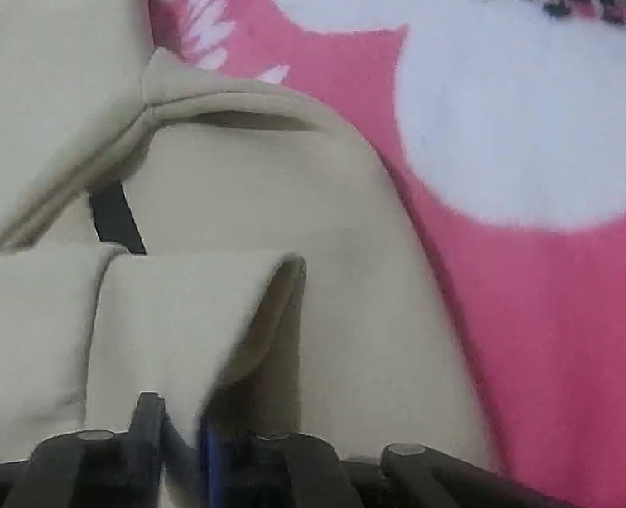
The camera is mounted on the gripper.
### Depth to pixel (310, 244), please. Give it in inches. Return JSON.
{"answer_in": 6.7}

### which of pixel (402, 282) and pixel (46, 54) does the camera see from farther away
Return JSON.
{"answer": "pixel (46, 54)"}

### Along the viewing direction, how far away is pixel (47, 54)? Give it in inches. Return JSON.
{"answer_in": 10.8}

### Could you check which is nearer to the camera, pixel (38, 174) or pixel (585, 270)? Return JSON.
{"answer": "pixel (585, 270)"}

### How far from the camera would you say pixel (542, 441) is? Give it in inches. Return JSON.
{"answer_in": 5.2}

### In the actual world, pixel (402, 282) is how far from pixel (38, 174)? Give it in inches. Return JSON.
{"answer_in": 6.1}

